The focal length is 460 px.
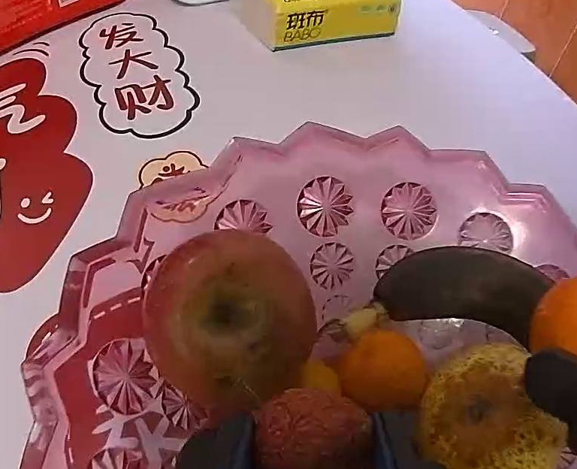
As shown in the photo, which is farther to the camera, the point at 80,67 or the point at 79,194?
the point at 80,67

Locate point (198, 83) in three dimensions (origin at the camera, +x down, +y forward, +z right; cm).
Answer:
(-12.0, 34.8, -7.0)

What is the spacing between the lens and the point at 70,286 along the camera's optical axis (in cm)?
15.6

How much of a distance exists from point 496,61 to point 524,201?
0.294 m

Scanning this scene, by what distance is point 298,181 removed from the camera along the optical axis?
0.217 metres

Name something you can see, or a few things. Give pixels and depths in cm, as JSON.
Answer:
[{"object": "pink fruit plate", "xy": [429, 173], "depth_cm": 22.4}, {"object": "apple", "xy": [230, 323], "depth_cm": 14.4}, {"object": "lychee", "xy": [312, 445], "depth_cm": 10.0}]

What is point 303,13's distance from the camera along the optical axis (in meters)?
0.359

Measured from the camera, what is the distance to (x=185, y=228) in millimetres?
192

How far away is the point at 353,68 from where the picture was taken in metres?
0.382

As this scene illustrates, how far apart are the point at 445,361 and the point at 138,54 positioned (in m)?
0.348

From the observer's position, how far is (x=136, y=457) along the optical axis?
5.78 inches

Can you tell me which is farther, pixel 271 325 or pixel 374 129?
pixel 374 129

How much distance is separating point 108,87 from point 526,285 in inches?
12.82

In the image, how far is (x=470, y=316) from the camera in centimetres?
19.7

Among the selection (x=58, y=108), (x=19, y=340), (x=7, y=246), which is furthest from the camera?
(x=58, y=108)

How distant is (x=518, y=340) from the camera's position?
189mm

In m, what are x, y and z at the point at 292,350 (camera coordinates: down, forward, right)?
(0.039, 0.152, 0.001)

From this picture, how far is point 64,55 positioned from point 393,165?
1.071ft
